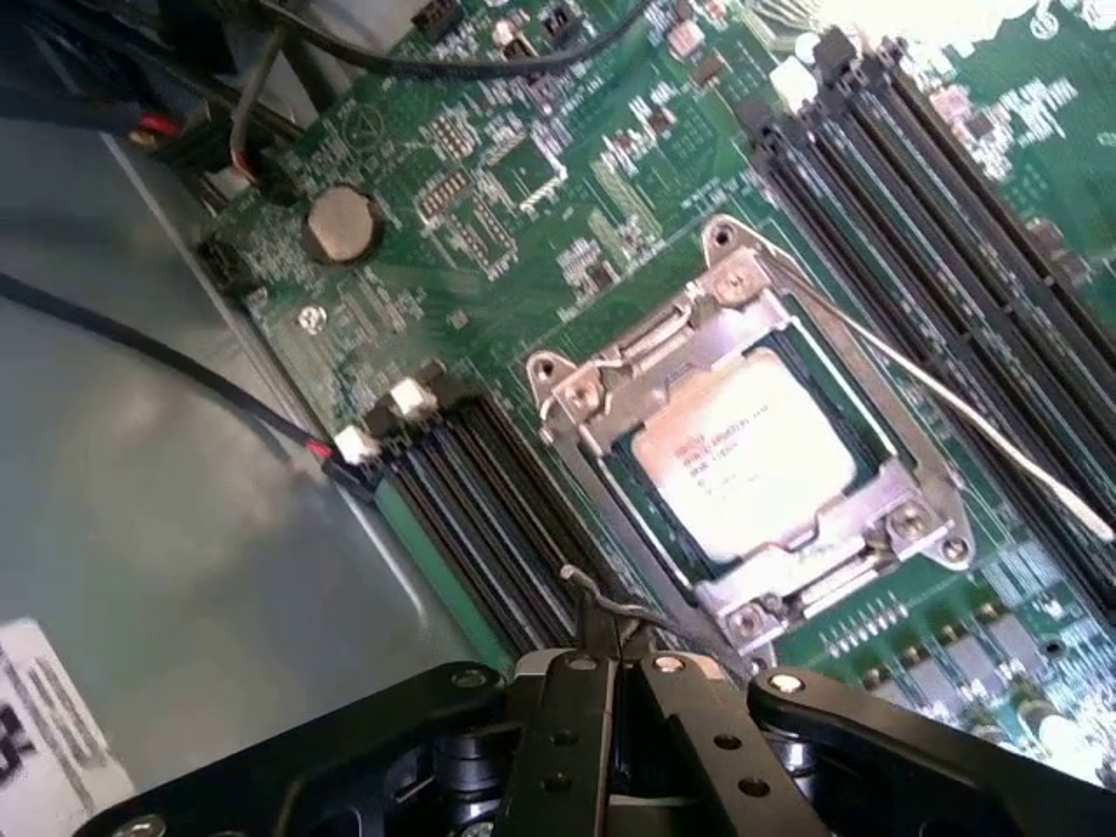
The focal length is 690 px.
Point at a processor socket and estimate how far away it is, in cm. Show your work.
Location: (754, 462)
Edge pixels: (627, 554), (874, 366)
Apparent span = √((874 − 627)² + (554 − 366)²) = 310 px
True span ≈ 7.6 cm
Distance from the camera = focal length × true span ÷ apparent span = 690 × 7.6 ÷ 310 = 16.9 cm
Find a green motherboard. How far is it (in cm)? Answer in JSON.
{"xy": [548, 201], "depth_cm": 17.9}
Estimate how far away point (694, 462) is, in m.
0.17
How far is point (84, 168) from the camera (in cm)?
17.8
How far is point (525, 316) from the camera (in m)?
0.18
